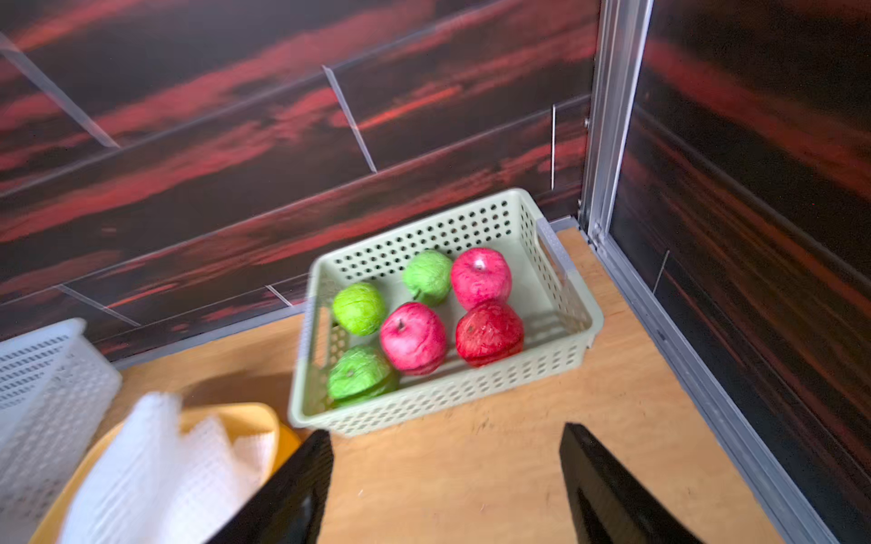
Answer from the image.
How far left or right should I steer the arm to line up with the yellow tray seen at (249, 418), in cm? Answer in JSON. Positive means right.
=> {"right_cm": -20.9}
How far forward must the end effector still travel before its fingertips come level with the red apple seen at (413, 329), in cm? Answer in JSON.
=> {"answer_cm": 19.4}
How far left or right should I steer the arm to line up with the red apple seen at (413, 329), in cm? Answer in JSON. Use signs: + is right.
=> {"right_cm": -3.1}
